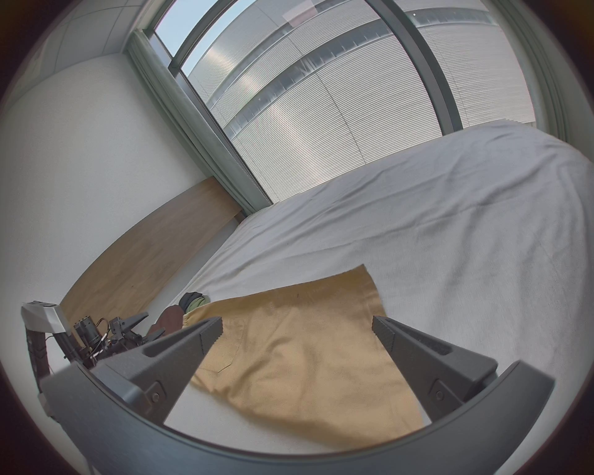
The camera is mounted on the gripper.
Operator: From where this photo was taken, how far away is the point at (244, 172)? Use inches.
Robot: approximately 45.0 inches
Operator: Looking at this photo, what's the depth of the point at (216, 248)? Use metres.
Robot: approximately 1.110 metres
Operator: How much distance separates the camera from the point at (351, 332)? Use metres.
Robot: approximately 0.193 metres
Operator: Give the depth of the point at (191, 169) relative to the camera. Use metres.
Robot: approximately 1.129 metres
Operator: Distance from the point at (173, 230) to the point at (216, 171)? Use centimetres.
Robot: approximately 57.0 centimetres
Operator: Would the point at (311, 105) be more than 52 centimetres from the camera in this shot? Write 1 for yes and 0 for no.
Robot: 1
